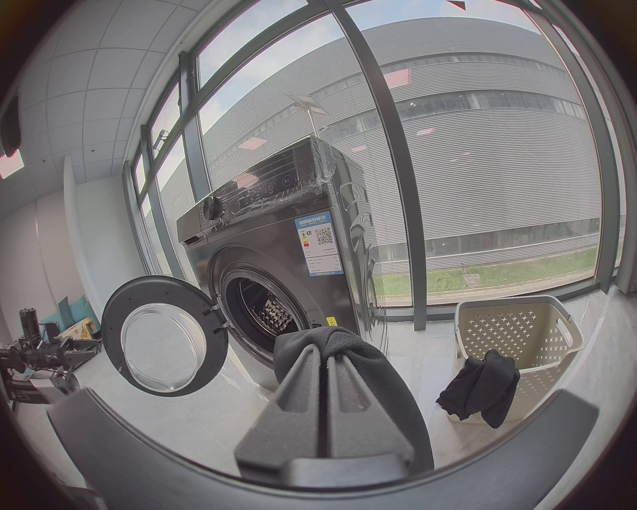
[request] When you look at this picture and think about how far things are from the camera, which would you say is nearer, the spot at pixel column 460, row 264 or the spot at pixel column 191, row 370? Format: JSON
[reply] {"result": "spot at pixel column 191, row 370"}
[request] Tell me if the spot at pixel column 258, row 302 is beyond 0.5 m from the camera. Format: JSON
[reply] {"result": true}
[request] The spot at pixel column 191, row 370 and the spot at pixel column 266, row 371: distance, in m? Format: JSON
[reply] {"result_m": 0.281}
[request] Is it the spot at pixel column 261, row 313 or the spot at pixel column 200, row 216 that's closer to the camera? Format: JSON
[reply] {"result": "spot at pixel column 200, row 216"}
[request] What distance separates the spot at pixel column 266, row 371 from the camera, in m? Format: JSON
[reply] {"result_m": 0.580}
